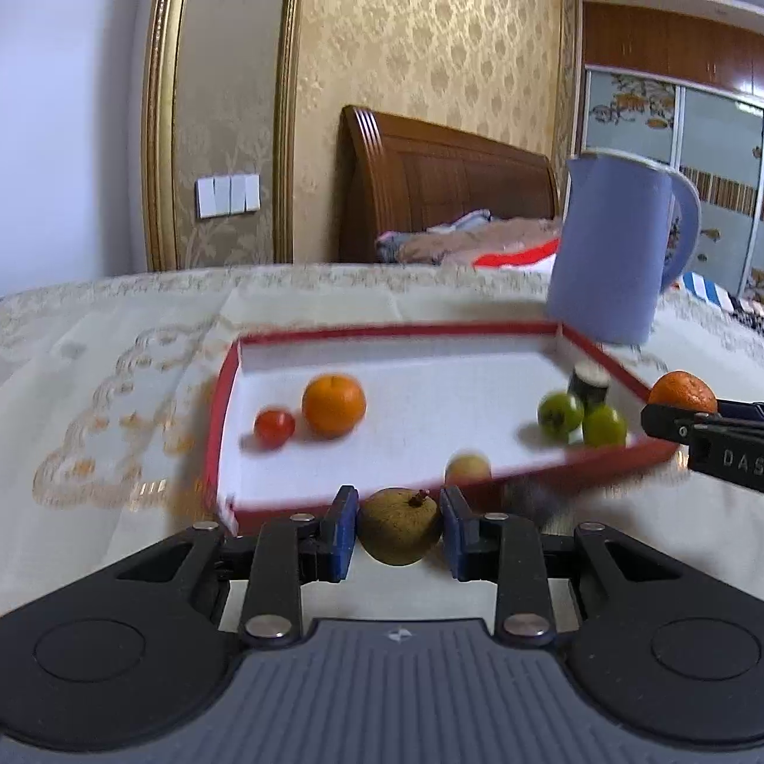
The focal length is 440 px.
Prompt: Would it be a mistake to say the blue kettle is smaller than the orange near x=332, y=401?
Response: yes

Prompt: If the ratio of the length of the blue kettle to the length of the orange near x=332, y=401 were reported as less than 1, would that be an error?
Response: yes

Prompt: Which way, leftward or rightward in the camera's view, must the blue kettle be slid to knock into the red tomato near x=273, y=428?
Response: leftward

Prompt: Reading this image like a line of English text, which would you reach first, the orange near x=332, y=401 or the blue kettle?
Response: the orange

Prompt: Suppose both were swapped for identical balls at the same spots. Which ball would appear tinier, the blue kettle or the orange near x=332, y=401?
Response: the blue kettle

